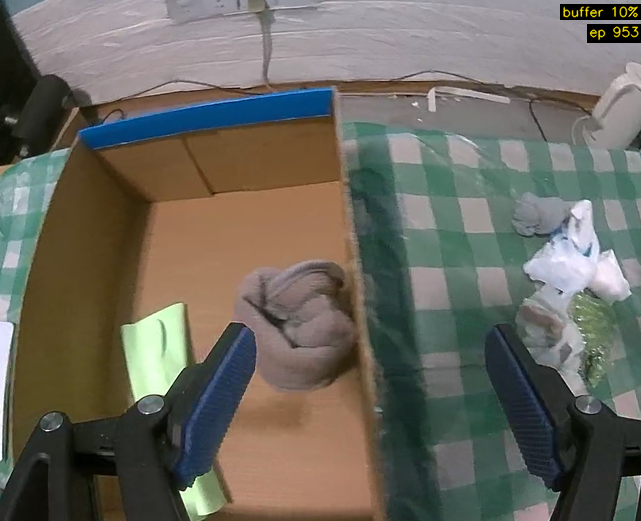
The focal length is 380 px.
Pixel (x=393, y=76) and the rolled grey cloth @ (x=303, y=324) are 837 millimeters apart.
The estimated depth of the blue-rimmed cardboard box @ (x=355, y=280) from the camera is 185 millimeters.
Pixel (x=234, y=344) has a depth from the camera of 103 millimeters.
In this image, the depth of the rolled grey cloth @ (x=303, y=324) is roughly 202 millimeters.
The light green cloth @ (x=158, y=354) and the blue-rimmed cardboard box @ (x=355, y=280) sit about 192 millimeters from each other.
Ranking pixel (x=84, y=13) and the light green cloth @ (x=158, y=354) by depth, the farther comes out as pixel (x=84, y=13).
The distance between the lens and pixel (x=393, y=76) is 852 millimeters.
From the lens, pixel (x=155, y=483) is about 57 millimeters away.
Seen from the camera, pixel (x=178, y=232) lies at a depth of 341 millimeters.
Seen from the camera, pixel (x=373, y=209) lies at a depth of 321 millimeters.
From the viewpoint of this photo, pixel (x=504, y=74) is 803 millimeters away.
